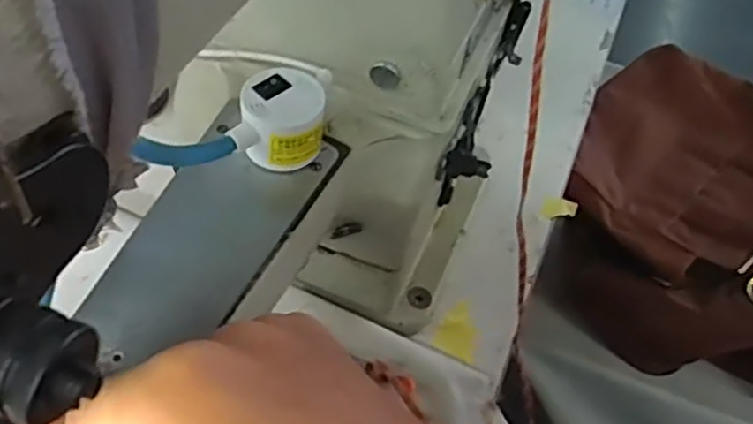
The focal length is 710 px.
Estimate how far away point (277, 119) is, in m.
0.298
